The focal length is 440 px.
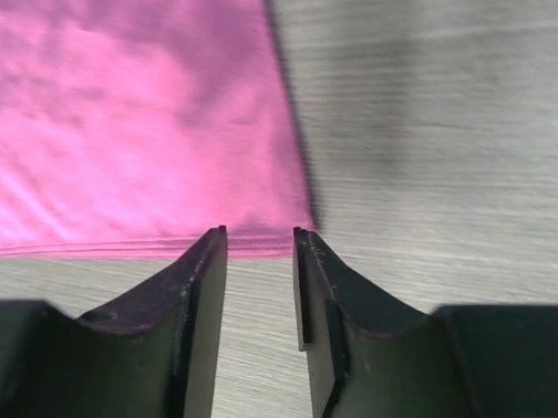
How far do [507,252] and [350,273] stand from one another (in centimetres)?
9.6

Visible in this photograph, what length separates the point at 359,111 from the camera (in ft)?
0.535

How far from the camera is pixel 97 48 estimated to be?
0.632ft

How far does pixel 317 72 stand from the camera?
16.2 centimetres

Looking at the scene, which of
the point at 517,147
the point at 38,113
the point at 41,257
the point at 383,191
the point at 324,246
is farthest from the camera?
the point at 41,257

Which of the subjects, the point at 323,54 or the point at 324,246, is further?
the point at 323,54

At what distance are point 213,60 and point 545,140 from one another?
0.414 ft

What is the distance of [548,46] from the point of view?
0.133 meters

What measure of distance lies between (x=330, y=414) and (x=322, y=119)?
0.387 feet

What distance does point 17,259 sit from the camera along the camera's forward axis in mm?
291

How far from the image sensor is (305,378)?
0.779ft

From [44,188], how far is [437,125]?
21.6cm

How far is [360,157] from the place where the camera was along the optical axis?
171mm

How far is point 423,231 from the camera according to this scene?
0.175m

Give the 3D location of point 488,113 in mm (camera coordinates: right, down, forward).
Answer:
(72, -33, 147)

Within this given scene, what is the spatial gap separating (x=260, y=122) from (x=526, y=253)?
114mm

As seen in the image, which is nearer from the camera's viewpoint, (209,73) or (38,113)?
(209,73)

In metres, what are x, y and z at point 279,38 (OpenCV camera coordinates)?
(0.000, -0.065, 0.161)

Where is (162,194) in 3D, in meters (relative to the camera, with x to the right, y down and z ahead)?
(-0.059, -0.008, 0.217)

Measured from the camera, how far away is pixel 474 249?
17.0cm

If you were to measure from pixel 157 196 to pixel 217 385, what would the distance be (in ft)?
0.415

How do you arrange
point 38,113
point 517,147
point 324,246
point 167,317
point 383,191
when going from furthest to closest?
point 38,113, point 383,191, point 517,147, point 324,246, point 167,317

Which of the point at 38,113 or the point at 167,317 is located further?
the point at 38,113
